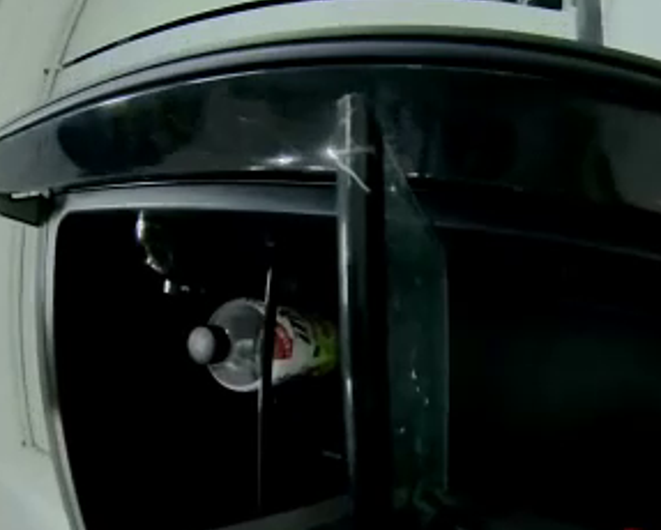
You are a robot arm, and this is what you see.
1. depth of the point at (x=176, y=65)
0.133 m
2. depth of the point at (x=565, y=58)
0.080 m
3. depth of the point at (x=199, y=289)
0.283 m
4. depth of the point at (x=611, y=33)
0.678 m
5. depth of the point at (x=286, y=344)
0.316 m
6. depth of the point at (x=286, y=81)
0.120 m
